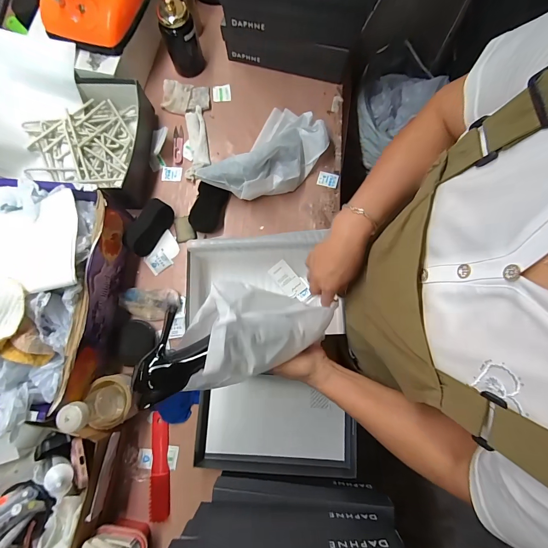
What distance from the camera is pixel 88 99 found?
696mm

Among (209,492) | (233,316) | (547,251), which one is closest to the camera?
(547,251)

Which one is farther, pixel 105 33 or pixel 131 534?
pixel 105 33

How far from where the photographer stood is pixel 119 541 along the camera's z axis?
1.681ft

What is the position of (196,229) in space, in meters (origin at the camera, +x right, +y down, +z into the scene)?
(-0.175, -0.100, 0.687)

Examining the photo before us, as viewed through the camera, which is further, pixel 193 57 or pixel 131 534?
pixel 193 57

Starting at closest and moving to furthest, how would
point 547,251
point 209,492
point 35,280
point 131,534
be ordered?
1. point 547,251
2. point 35,280
3. point 131,534
4. point 209,492

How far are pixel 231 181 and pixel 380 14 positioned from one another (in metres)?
0.64

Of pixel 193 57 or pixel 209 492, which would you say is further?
pixel 193 57

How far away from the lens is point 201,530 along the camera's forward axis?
0.42 metres

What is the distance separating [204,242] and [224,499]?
0.44 meters

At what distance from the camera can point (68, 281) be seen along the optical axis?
1.613 ft

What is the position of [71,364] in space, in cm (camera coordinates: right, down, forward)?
(-33.5, 14.9, 50.2)

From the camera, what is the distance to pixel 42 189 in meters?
0.55

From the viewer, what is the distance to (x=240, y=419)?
64.5 centimetres

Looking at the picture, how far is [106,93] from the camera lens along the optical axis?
0.69 m

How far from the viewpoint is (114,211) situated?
610mm

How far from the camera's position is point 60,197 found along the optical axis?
1.790 feet

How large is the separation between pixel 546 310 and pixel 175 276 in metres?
0.62

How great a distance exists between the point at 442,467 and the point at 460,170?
0.32m

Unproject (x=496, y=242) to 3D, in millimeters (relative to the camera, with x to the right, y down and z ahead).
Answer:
(169, -24, 231)

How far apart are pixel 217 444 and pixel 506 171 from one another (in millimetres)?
637

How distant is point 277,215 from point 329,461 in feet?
1.70
